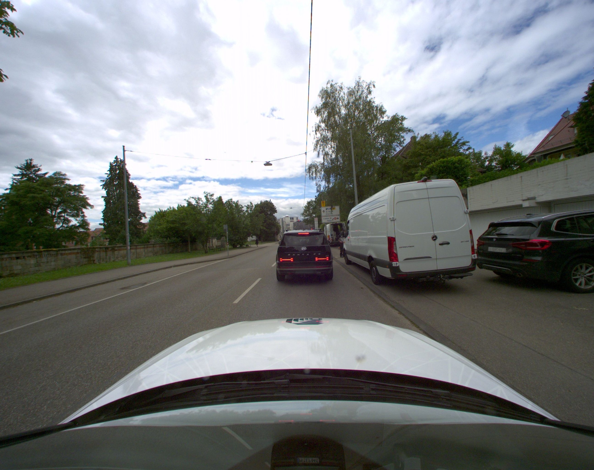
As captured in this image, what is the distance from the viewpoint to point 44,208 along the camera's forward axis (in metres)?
38.0

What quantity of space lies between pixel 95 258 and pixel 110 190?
125 feet

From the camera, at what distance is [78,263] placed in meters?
15.1

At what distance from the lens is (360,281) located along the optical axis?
23.1 feet

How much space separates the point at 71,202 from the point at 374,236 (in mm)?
52970

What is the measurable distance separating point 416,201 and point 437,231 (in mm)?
798

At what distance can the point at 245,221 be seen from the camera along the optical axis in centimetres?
3384

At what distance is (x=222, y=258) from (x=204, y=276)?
377 inches

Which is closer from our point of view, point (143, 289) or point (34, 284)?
point (143, 289)

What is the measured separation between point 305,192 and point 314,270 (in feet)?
61.4

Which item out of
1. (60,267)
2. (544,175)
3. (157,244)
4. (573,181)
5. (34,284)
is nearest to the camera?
(573,181)

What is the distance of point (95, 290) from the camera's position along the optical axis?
8.36m

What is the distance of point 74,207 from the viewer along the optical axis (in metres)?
38.8

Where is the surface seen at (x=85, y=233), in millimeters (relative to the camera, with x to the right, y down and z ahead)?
(-43705, 59, 45077)

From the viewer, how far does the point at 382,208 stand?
5.62 meters

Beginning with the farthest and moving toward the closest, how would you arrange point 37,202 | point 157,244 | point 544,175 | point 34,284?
1. point 37,202
2. point 157,244
3. point 34,284
4. point 544,175

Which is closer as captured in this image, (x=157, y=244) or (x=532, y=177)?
(x=532, y=177)

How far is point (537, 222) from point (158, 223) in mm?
34665

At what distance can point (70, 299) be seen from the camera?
7.02 m

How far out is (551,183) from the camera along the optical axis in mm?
8212

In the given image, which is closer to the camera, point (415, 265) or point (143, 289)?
point (415, 265)

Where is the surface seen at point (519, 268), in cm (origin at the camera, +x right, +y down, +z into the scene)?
(473, 74, 482)

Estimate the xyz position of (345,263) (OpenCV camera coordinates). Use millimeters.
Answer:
(2196, 1435, 10880)
